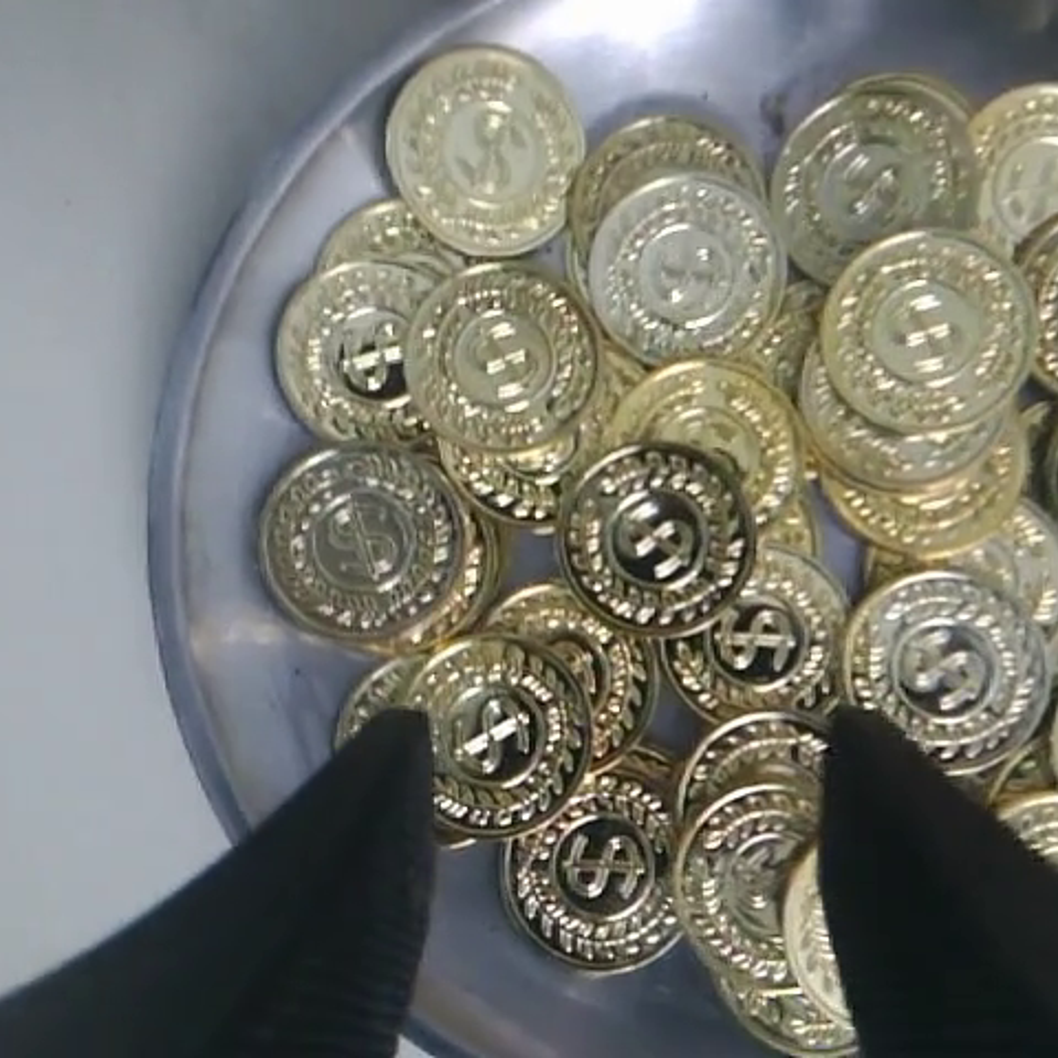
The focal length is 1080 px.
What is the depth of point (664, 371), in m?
0.188
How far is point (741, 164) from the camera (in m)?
0.192
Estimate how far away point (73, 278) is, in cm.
20.0
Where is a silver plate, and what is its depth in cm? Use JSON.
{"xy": [750, 65], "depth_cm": 19.4}
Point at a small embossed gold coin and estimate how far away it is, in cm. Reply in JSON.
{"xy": [486, 142], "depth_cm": 18.8}
